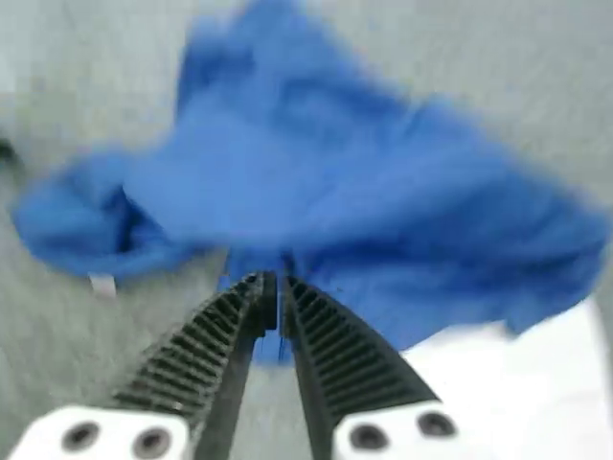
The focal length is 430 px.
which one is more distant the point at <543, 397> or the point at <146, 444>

the point at <543, 397>

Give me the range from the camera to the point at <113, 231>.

10.0 inches

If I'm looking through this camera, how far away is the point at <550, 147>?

10.8 inches

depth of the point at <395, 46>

10.8 inches

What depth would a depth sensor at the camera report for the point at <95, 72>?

10.6 inches

